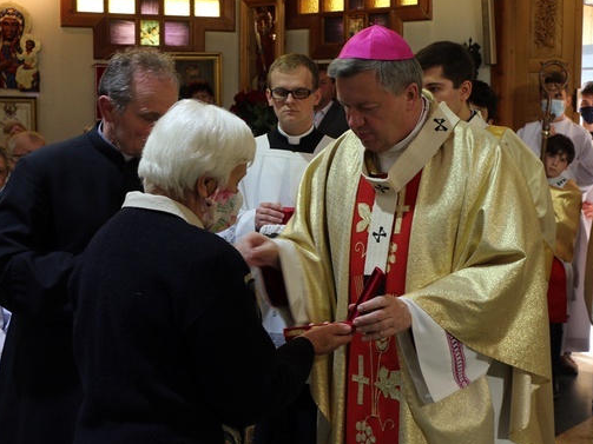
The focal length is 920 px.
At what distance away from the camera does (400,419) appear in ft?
8.71

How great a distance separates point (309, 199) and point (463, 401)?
821 millimetres

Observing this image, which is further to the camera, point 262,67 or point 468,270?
point 262,67

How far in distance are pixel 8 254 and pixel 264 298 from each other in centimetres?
75

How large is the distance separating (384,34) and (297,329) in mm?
869

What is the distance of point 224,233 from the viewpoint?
3.51m

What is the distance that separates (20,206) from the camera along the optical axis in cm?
260

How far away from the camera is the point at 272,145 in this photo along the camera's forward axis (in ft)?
13.4

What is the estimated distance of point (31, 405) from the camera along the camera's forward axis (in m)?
2.62

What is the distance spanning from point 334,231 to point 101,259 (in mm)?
1049

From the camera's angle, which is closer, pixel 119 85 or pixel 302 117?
pixel 119 85

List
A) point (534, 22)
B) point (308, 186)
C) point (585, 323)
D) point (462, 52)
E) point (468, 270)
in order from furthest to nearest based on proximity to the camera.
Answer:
point (534, 22)
point (585, 323)
point (462, 52)
point (308, 186)
point (468, 270)

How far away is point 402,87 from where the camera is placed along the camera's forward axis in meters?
2.60

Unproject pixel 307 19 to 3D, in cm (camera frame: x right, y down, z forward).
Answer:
(11, -209, 946)

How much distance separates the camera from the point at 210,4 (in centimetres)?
985

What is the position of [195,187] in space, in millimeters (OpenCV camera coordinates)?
(-222, -75, 2035)

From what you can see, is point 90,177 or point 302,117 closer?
point 90,177

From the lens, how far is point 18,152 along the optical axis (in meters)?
6.54

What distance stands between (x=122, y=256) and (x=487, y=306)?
105cm

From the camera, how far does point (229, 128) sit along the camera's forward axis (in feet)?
6.68

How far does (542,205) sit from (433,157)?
1.14 metres

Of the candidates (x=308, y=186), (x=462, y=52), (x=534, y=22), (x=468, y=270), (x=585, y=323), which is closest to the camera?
(x=468, y=270)

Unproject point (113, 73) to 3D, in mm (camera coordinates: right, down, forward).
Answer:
(-525, -428, 2681)
